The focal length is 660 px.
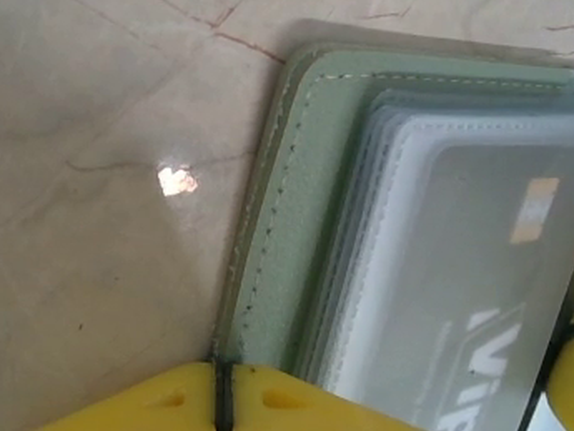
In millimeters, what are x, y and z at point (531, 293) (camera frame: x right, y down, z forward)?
(41, 13, 117)

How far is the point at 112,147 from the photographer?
6.9 centimetres

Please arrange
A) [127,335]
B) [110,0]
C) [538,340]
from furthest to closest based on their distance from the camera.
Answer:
[538,340]
[127,335]
[110,0]

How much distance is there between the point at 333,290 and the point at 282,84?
0.029 meters

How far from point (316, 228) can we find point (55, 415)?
4.1 centimetres

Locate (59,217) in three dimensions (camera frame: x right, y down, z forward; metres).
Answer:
(-0.025, 0.000, 0.069)

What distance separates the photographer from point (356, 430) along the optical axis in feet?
0.238

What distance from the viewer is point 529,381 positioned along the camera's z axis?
13.2 cm

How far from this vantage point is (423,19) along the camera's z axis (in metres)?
0.089

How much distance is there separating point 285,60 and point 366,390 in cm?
5.0

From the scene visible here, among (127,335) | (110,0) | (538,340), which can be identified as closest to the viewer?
(110,0)

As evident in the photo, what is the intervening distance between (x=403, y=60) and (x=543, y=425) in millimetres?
96

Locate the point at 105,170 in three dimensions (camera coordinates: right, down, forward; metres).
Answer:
(-0.020, -0.005, 0.070)

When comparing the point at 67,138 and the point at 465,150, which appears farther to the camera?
the point at 465,150

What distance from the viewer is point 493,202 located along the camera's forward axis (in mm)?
98

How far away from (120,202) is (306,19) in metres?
0.031

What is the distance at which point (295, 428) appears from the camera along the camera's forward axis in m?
0.073

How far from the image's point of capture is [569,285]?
4.99 inches

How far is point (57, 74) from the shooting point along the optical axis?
61 mm

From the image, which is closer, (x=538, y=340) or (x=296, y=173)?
(x=296, y=173)

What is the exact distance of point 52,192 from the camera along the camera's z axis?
0.067 meters

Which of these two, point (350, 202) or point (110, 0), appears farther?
point (350, 202)
